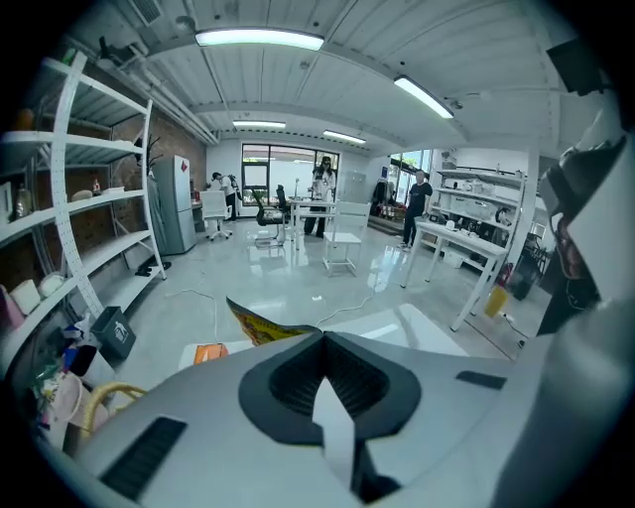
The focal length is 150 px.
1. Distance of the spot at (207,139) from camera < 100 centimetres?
no
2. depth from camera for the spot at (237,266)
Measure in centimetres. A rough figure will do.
approx. 176 centimetres
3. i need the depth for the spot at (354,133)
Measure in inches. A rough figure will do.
approx. 136 inches
